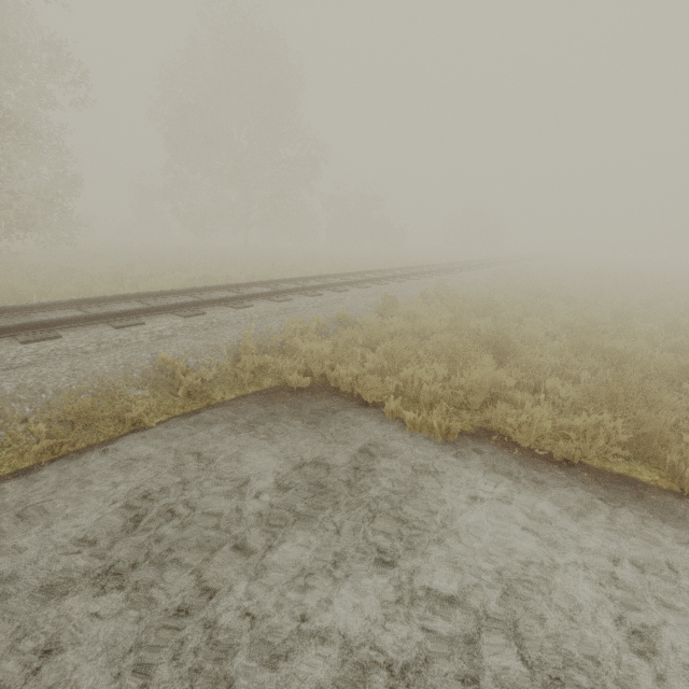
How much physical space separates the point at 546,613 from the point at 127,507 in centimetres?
367

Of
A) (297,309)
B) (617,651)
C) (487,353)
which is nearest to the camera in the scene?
(617,651)

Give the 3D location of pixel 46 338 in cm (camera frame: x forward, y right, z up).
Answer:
(525, -454, 9)

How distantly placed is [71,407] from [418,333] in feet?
20.6

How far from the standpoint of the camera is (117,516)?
10.4 ft

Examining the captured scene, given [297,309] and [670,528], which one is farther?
[297,309]

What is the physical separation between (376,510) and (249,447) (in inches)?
68.0

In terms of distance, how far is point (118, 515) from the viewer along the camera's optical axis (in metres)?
3.19

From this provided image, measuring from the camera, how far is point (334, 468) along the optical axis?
3922mm

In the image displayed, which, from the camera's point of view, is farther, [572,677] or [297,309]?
[297,309]

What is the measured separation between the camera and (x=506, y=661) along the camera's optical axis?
7.50 ft

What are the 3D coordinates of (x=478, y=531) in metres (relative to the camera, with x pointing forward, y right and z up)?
(3.24, 1.26, -1.75)

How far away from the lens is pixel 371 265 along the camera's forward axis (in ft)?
67.3

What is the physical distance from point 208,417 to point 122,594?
94.6 inches

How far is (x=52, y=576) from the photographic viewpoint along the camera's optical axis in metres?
2.64

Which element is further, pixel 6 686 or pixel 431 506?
pixel 431 506

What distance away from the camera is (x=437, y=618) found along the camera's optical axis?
8.22ft

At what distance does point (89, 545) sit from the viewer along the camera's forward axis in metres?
2.90

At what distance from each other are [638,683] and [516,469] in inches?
77.1

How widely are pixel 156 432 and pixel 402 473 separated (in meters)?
3.11

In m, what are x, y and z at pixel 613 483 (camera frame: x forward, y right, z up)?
(3.80, 2.97, -1.54)

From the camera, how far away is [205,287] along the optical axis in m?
9.18

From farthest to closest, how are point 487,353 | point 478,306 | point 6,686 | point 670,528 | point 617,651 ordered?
point 478,306
point 487,353
point 670,528
point 617,651
point 6,686
